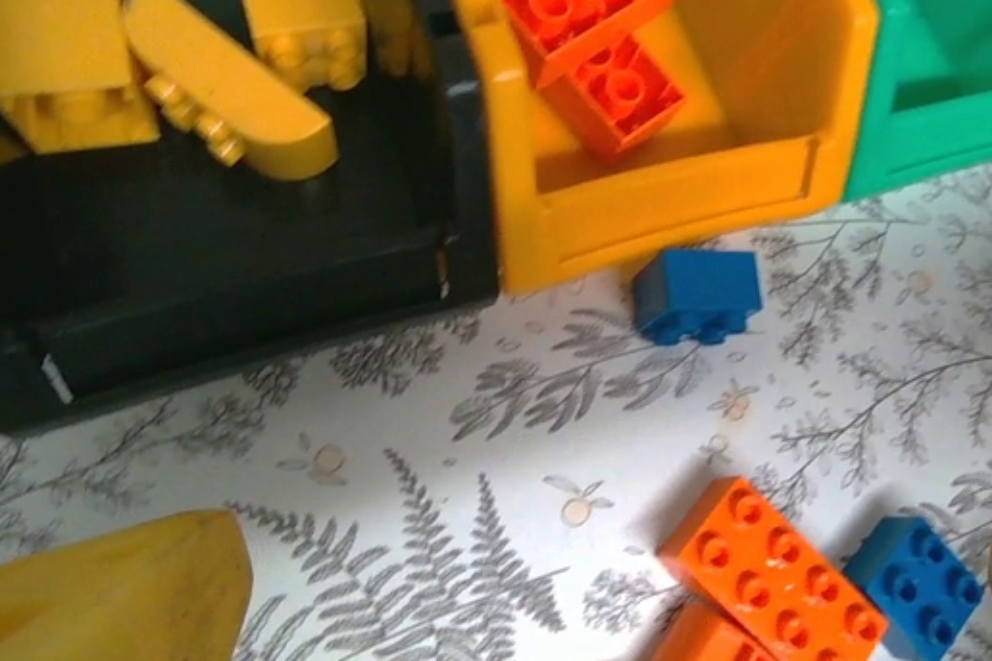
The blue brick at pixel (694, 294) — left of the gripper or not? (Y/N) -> N
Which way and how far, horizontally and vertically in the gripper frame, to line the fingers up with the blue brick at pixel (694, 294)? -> right by 2.5 centimeters and down by 3.4 centimeters
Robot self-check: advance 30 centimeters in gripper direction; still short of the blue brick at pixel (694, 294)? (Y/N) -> N
